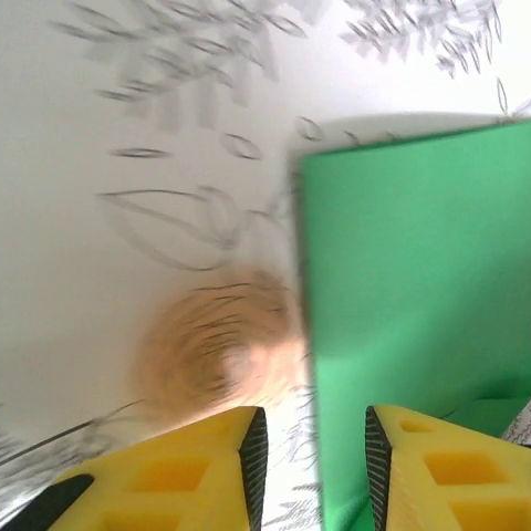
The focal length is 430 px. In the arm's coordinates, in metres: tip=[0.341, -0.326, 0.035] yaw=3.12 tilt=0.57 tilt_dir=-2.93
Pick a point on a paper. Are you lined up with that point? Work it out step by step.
Paper: at (426, 288)
Spot straight below the gripper: (278, 385)
Offset right in the picture ≈ 0.048 m
Offset up in the picture ≈ 0.016 m
Picture right, in the arm's axes = (cos(yaw), sin(yaw)) = (cos(3.12), sin(3.12)) = (-1.000, 0.022)
Picture up, in the arm's axes = (-sin(yaw), cos(yaw)) = (-0.022, -1.000)
Move = offset right · picture right + offset up · picture up = 0.048 · (-1.000, 0.022) + 0.016 · (-0.022, -1.000) = (-0.048, -0.015) m
Goal = tip + move = (0.341, -0.326) + (-0.048, -0.015) = (0.293, -0.341) m
Length of the move = √((-0.048)² + (-0.015)²) = 0.050 m
Lined up (within 0.02 m)? 0.050 ≥ 0.02, so no
